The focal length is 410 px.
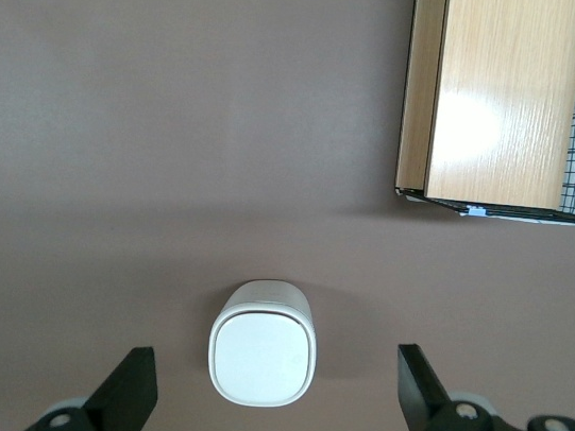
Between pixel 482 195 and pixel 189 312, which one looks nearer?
pixel 482 195

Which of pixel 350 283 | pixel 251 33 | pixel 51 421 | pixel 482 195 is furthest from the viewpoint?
pixel 350 283

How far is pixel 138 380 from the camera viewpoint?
12.8 centimetres

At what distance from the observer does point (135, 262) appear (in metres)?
0.64

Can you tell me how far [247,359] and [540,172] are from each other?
0.41 metres

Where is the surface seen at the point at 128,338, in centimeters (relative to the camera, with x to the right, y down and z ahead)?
(-24.9, 19.2, 65.8)

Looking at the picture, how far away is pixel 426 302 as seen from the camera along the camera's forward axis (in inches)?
25.12

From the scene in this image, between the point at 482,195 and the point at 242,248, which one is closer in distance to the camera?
the point at 482,195

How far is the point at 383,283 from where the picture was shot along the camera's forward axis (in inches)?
25.04

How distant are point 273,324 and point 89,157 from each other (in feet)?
1.23

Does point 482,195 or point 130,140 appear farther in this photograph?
point 130,140

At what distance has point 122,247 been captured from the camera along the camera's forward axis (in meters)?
0.64

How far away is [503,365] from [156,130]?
2.158ft

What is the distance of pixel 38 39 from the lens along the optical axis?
602 mm

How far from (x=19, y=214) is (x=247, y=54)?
1.384 feet

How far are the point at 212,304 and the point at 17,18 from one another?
50.8 cm

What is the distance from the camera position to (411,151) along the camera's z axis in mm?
584

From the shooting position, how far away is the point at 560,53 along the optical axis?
434 millimetres

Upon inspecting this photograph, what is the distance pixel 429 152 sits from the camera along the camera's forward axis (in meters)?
0.46

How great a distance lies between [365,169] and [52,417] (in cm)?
55.5

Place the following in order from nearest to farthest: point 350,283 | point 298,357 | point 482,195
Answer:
point 482,195, point 298,357, point 350,283

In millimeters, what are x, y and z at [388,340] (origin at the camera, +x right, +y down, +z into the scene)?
(160, 198, 648)

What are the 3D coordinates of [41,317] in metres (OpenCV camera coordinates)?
(-0.382, 0.160, 0.657)
